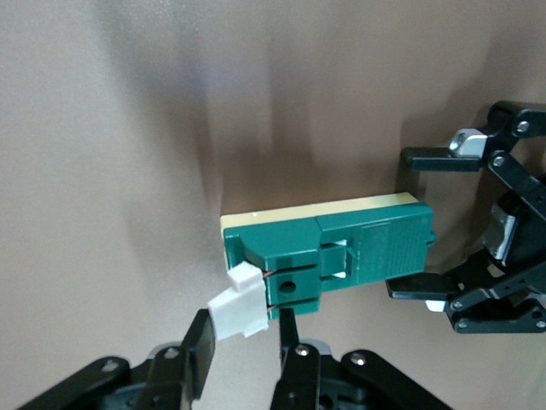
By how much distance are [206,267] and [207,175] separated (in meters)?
0.062

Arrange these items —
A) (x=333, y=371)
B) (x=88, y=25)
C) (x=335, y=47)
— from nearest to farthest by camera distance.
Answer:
(x=333, y=371) < (x=88, y=25) < (x=335, y=47)

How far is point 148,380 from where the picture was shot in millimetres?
95

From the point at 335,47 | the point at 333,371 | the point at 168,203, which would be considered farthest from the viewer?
the point at 168,203

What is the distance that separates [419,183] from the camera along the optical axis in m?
0.207

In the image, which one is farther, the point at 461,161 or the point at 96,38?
the point at 461,161

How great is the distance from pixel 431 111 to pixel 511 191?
0.068 metres

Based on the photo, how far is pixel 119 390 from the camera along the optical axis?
0.102 metres

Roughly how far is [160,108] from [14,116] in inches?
2.64

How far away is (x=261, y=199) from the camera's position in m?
0.193

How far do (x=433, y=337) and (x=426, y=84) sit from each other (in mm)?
209

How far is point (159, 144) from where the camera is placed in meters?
0.170

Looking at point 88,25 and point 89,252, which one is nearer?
point 88,25

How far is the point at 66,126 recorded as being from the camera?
0.523ft

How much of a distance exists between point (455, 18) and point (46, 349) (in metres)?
0.313

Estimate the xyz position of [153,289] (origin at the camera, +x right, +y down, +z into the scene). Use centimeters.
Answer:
(-7.7, 5.2, 20.8)

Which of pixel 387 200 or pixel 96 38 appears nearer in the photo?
pixel 96 38

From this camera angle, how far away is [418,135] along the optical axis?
0.193m

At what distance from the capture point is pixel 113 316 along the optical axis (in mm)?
212

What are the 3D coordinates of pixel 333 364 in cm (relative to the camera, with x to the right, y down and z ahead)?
(2.0, 5.3, 11.1)

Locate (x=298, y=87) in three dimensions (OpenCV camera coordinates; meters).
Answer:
(0.012, -0.061, 0.170)

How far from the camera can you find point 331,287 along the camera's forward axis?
192 millimetres

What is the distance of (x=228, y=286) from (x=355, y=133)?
0.124 meters
